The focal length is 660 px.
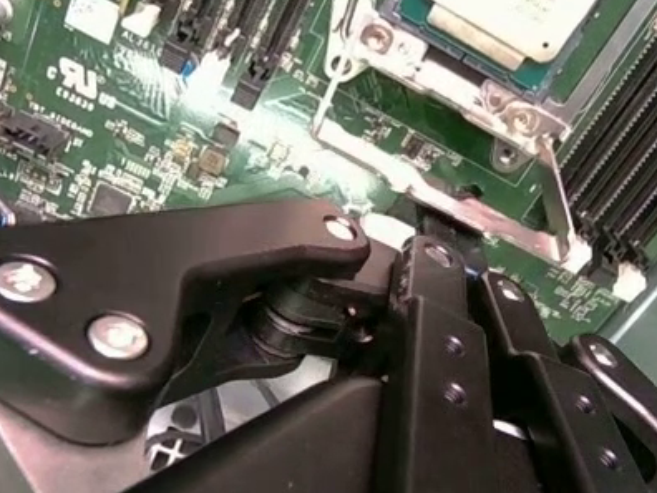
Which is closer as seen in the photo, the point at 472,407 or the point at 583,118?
the point at 472,407

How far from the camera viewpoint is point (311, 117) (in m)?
0.194

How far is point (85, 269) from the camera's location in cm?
7.9

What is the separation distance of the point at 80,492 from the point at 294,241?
1.96 inches

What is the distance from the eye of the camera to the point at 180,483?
64 millimetres

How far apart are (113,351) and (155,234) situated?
0.024 m

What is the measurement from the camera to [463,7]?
16.8cm

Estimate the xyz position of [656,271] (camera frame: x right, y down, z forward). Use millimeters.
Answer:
(106, 8, 203)

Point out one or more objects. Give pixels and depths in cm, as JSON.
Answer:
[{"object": "locking lever", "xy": [370, 161], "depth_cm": 19.4}]

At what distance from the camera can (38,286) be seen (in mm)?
73

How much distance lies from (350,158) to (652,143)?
0.292 feet

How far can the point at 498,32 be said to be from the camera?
0.558 feet

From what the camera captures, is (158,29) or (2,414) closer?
(2,414)

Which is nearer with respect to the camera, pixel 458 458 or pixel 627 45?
pixel 458 458

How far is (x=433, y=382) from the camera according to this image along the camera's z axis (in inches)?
3.27

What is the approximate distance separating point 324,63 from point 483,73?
0.147 ft

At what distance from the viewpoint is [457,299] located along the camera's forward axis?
0.375 ft

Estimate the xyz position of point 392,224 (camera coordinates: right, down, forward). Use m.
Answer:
(0.014, -0.005, 0.146)
